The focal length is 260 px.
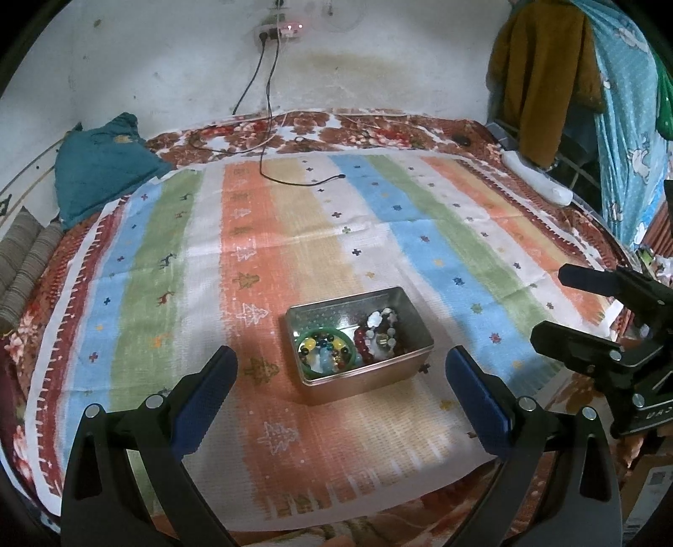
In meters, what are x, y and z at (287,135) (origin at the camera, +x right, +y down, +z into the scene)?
(-0.196, -0.517, 0.823)

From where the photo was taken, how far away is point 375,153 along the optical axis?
0.804 m

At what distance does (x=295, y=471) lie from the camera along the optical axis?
197 mm

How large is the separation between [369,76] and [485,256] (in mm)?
944

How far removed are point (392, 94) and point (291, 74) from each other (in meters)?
0.472

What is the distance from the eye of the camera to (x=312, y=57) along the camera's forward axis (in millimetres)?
758

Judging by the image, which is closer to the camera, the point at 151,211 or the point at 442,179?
the point at 151,211

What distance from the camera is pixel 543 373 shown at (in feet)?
0.921

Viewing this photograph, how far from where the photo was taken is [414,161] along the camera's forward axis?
794 mm

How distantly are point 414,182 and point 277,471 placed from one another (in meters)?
0.715

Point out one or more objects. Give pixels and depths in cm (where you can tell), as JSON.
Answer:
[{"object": "black charging cable", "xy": [294, 184]}, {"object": "striped cushion", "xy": [25, 261]}, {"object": "open metal tin", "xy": [403, 375], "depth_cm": 27.5}, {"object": "striped cloth", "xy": [294, 252], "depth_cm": 42.8}, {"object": "green bangle", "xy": [309, 338]}, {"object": "teal pillow", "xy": [100, 168]}]

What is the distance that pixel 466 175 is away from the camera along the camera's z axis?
788 millimetres

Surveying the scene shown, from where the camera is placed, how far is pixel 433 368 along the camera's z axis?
29.7cm

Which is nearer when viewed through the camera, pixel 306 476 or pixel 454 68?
pixel 306 476

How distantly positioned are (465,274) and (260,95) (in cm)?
100.0

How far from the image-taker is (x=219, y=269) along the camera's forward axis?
380 millimetres

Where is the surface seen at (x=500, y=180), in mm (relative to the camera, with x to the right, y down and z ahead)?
(634, -389, 836)

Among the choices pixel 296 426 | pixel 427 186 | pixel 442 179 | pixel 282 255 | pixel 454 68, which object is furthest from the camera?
pixel 454 68
